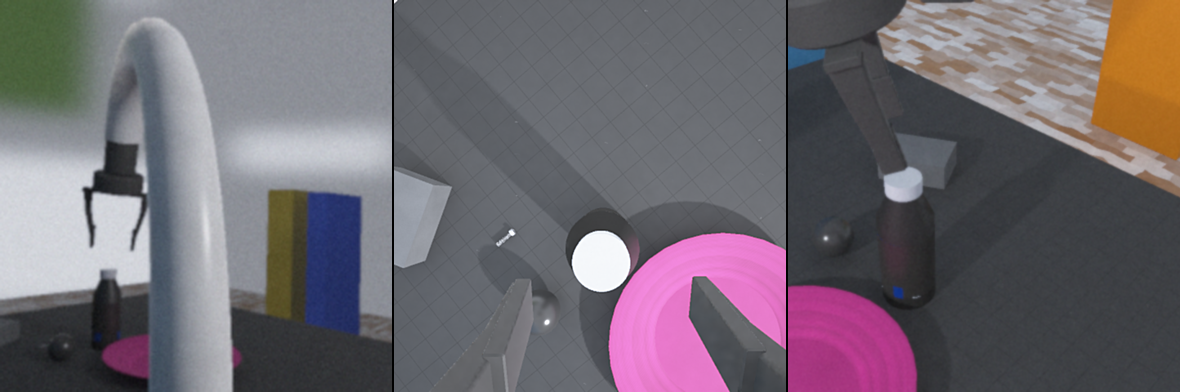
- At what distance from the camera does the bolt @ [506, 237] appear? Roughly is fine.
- 0.27 m.
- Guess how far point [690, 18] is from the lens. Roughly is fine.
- 0.27 m.
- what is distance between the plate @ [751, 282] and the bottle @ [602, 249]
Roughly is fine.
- 0.19 m.
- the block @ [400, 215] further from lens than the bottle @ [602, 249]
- Yes.
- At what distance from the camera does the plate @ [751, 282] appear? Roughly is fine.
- 0.26 m.
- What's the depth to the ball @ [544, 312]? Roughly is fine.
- 0.24 m.
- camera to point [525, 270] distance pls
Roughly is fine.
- 0.28 m.
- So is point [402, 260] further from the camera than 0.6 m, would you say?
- No.
